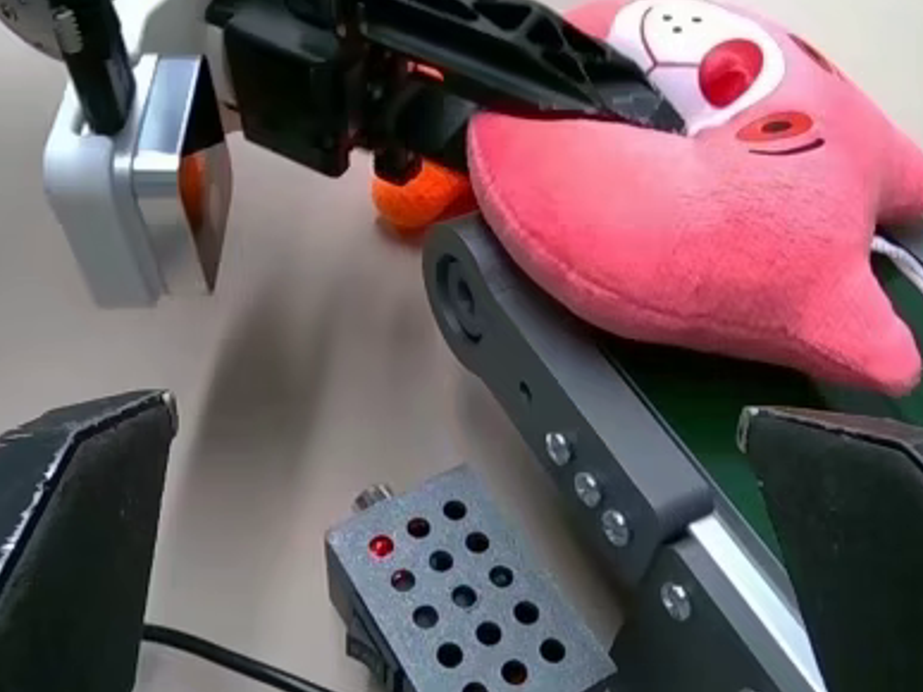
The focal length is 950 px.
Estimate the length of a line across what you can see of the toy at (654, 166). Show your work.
Physical size ≈ 10.4 cm
Edges: (468, 128), (905, 219)
Size in the image = sqrt((905 - 468)^2 + (219 - 128)^2) = 446 px
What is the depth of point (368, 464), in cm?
25.9
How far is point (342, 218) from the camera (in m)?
0.322
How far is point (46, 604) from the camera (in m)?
0.067
